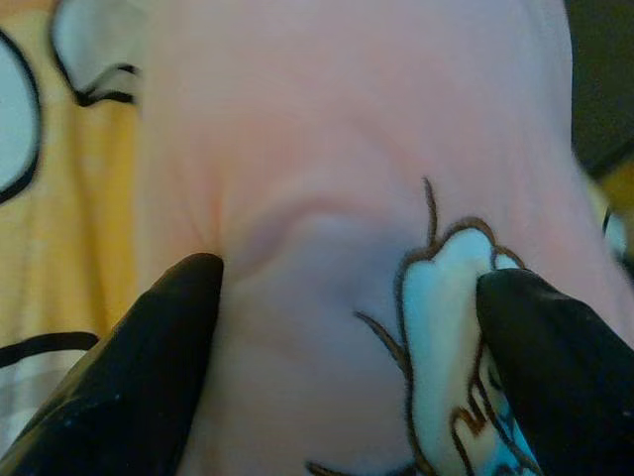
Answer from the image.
1. What distance separates the surface at (272, 178) from the camera?
A. 191 millimeters
B. 922 millimeters
C. 87 millimeters
D. 420 millimeters
C
2. Please give distance of the surface at (272, 178) from the surface at (322, 135).
15 millimeters
3. Judge whether the surface at (484, 213) lies more than 150 millimeters away from the camera.
A. Yes
B. No
B
4. Tell me how far into the scene the surface at (322, 135) sits, measured from the camera.
A. 88 millimeters
B. 55 millimeters
C. 142 millimeters
A
5. Depth order question: does the surface at (148, 386) come after the surface at (124, 288) going away from the camera?
A. Yes
B. No
B
6. Find the distance between the surface at (304, 355) and the camera.
A. 77 millimeters
B. 17 millimeters
C. 37 millimeters
A
7. How much distance separates the camera from the surface at (262, 428)?
A. 75 millimeters
B. 54 millimeters
C. 106 millimeters
A
8. Tell me how far it is between the surface at (262, 428) and the surface at (148, 386).
A. 7 millimeters
B. 26 millimeters
C. 13 millimeters
B
